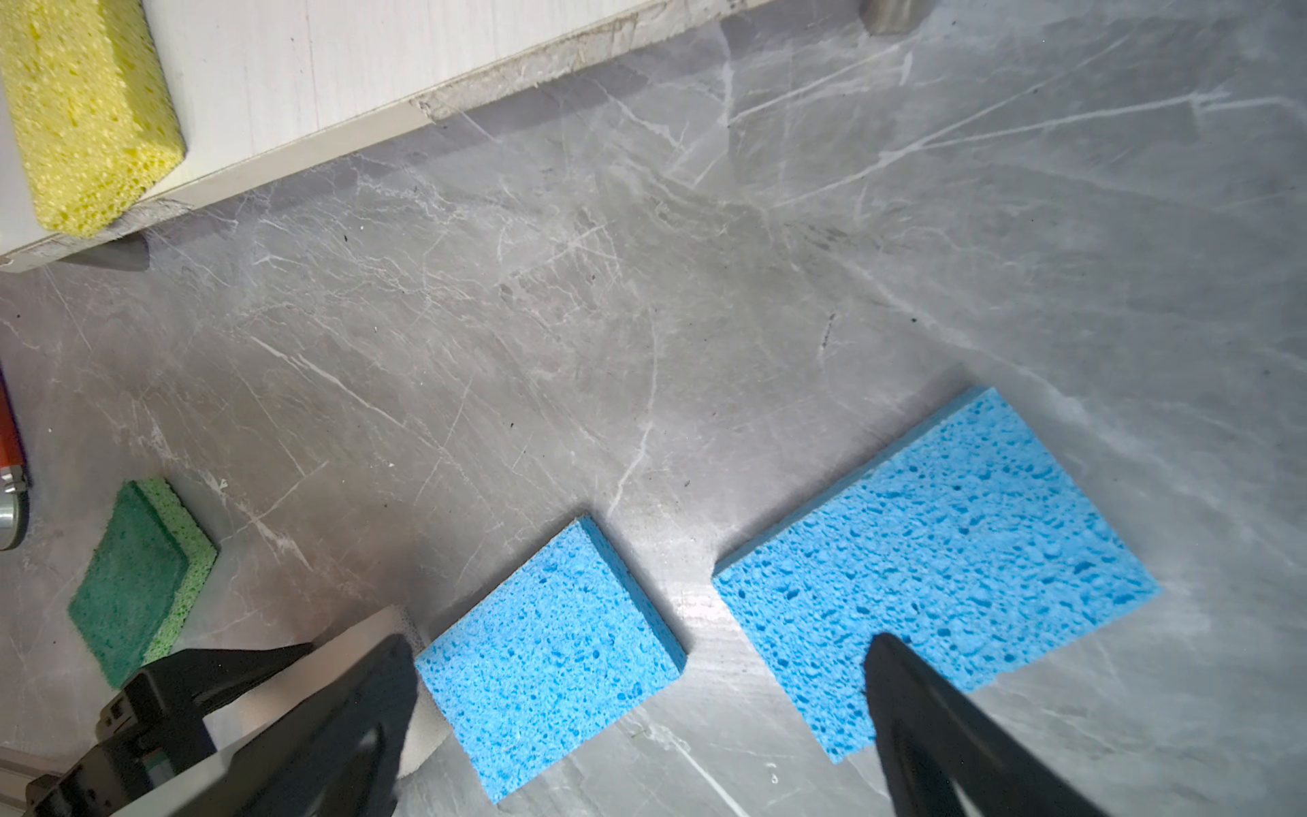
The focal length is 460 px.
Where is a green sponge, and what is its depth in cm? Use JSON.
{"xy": [152, 563], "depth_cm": 28.4}
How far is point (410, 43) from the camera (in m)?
0.162
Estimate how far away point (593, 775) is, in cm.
22.4
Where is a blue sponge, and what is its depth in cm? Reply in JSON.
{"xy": [955, 549], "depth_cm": 16.2}
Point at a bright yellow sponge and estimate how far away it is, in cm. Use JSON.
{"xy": [97, 131], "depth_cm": 19.1}
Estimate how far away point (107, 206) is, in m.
0.206
